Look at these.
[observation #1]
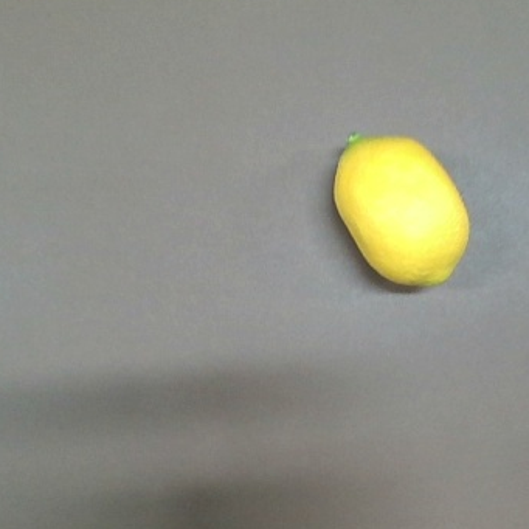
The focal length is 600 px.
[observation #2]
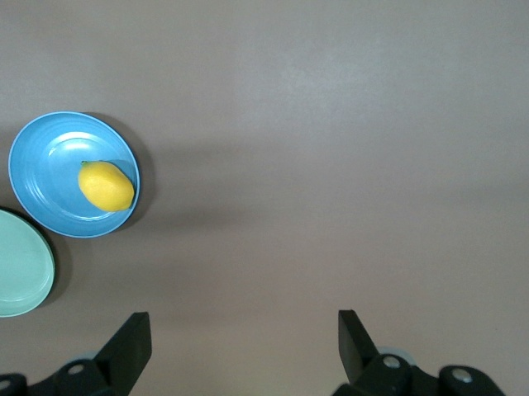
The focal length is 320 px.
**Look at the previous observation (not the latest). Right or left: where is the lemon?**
right

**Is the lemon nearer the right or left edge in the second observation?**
left

